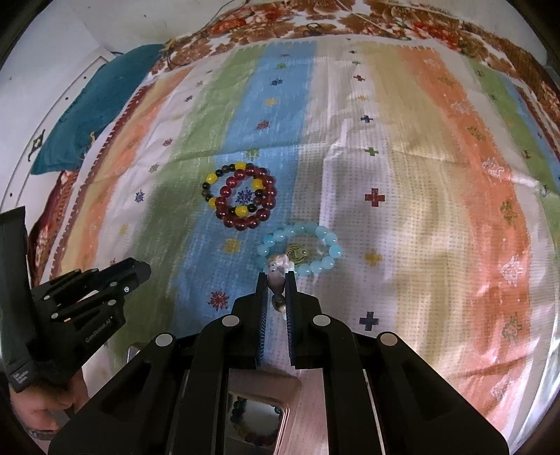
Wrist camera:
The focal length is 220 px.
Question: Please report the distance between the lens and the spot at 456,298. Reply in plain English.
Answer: The camera sees the spot at 456,298 at a depth of 143 mm.

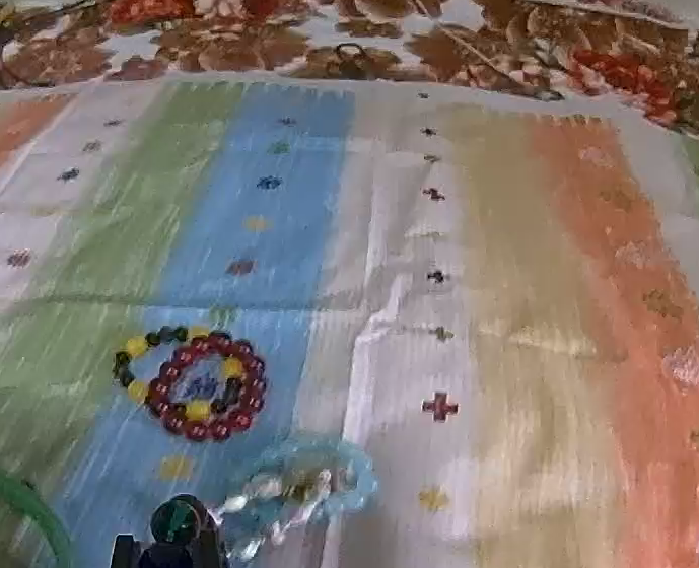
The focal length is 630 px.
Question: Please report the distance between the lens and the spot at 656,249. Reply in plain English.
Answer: The camera sees the spot at 656,249 at a depth of 514 mm.

